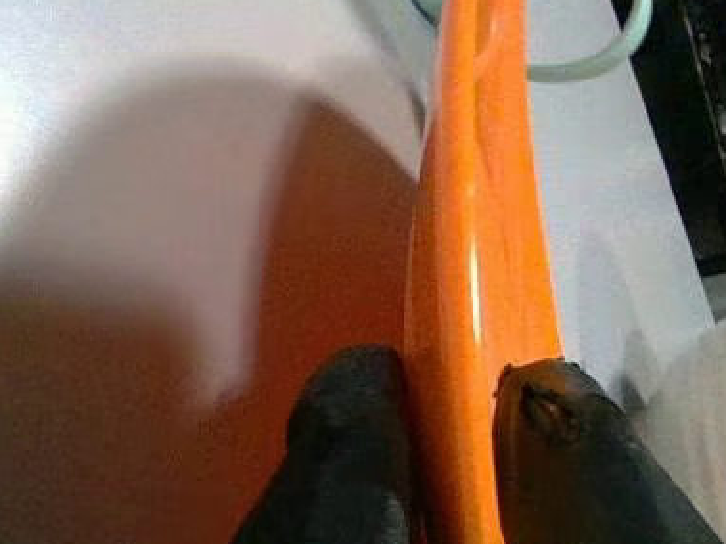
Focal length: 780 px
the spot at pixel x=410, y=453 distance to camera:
8.2 cm
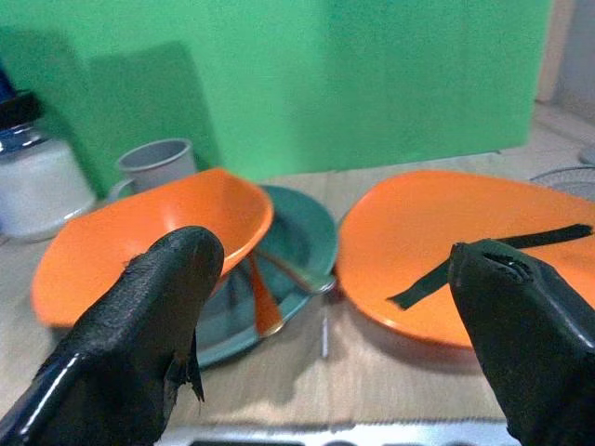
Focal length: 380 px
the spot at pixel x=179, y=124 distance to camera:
46.8 cm
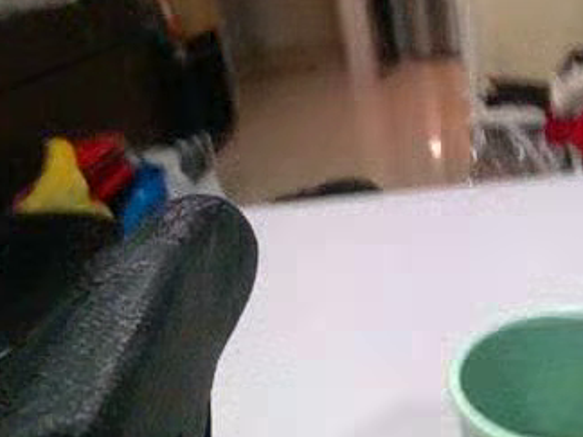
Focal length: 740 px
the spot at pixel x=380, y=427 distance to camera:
37.8 cm
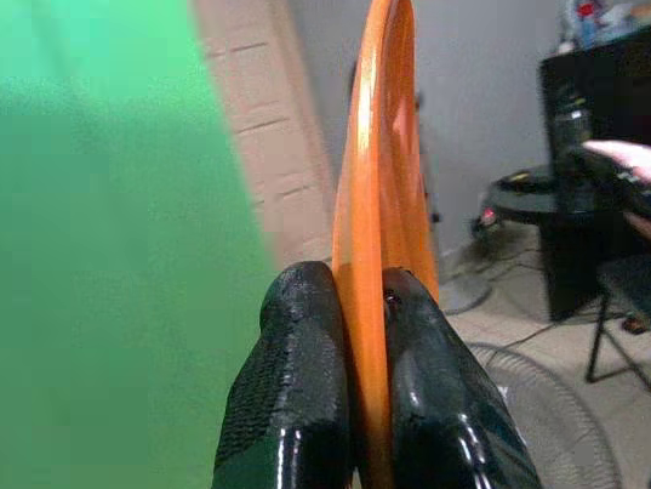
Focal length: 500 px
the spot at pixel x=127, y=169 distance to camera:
32.1 cm
